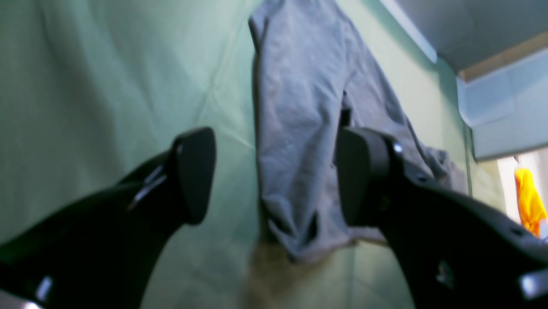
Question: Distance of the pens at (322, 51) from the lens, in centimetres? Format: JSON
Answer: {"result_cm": null}

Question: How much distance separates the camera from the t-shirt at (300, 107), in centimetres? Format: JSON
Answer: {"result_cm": 30.4}

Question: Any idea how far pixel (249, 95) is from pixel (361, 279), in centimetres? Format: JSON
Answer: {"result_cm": 26.0}

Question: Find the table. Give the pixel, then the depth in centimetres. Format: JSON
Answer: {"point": [107, 64], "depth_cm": 19.7}

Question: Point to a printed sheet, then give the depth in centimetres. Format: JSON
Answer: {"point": null, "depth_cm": null}

